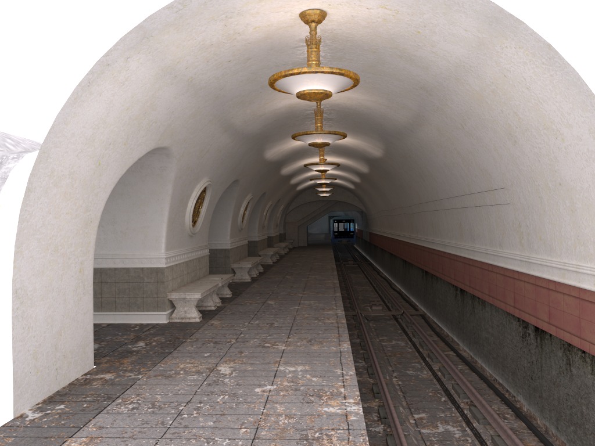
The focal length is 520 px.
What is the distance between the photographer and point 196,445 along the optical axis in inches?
158

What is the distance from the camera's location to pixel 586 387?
5.73 meters

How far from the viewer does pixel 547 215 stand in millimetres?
6285

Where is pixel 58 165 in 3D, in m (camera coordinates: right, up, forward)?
(-2.33, 0.56, 5.03)

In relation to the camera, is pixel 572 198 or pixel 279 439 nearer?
pixel 279 439

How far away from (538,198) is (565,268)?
973 millimetres

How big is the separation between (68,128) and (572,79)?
460 cm

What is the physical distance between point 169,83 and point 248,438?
402 centimetres

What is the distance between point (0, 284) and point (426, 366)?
7431 millimetres

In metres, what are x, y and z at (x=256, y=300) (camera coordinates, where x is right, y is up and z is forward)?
(-0.90, -1.71, 11.38)

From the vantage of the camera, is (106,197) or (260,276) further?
(260,276)

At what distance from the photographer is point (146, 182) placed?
862 cm

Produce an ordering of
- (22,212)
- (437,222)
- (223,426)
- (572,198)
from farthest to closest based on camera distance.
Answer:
(437,222), (572,198), (22,212), (223,426)

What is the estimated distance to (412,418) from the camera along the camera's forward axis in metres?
7.44

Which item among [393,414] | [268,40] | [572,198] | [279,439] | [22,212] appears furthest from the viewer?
[393,414]

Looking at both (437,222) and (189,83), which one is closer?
(189,83)

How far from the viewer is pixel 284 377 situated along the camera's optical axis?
575 cm

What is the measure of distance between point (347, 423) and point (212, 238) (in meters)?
11.1

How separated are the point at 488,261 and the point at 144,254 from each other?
5921 millimetres

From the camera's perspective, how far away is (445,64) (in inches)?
242

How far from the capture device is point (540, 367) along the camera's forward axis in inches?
274

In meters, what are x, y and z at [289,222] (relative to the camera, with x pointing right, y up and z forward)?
(-0.53, 0.02, 35.12)

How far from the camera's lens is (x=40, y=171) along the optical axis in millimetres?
4762
